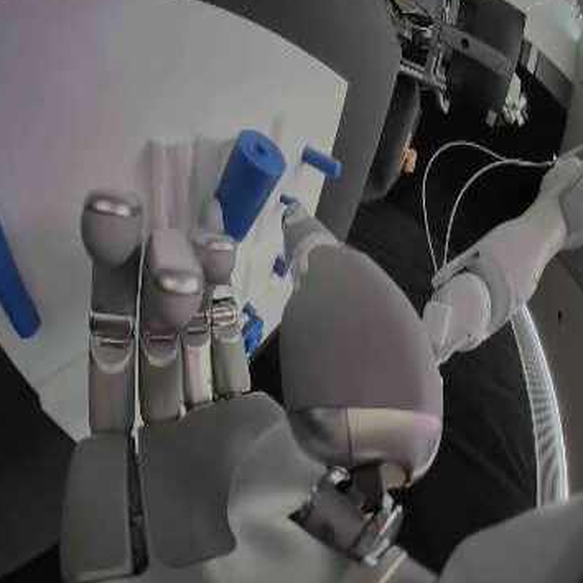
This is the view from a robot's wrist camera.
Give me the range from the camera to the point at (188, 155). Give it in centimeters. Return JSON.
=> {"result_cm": 11}
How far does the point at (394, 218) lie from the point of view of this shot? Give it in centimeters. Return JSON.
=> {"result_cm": 248}
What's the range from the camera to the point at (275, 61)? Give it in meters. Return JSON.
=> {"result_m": 0.14}
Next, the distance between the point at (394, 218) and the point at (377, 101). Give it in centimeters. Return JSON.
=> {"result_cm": 234}
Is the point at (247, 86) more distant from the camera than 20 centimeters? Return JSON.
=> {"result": false}
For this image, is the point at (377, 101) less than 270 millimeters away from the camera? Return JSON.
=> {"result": false}
